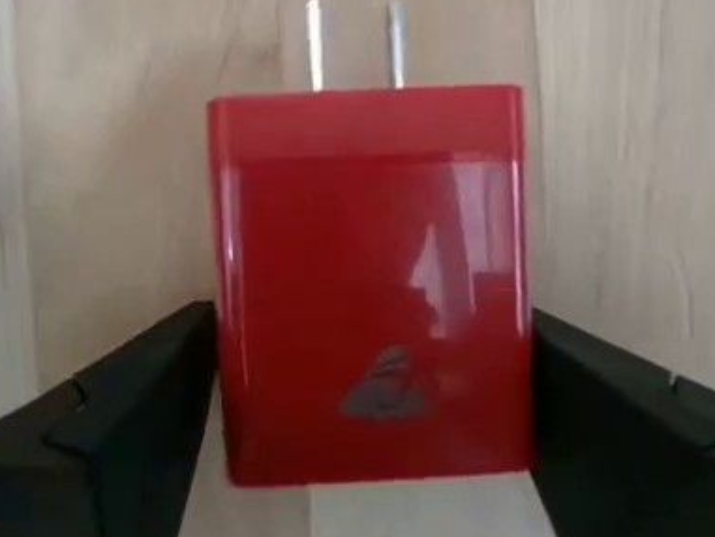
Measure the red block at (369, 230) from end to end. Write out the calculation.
Actual span ≈ 5.3 cm
Edges: (363, 90), (382, 478)
Span in the image = sqrt((382 - 363)^2 + (478 - 90)^2) = 388 px
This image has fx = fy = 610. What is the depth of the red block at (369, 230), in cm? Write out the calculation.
Distance from the camera = focal length * actual span / span in the image = 610 * 5.3 / 388 = 8.3 cm
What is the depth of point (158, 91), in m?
0.107
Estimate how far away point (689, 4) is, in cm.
11.0
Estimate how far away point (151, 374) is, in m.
0.075
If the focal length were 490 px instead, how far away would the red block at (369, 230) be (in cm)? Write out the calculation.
Distance from the camera = focal length * actual span / span in the image = 490 * 5.3 / 388 = 6.7 cm
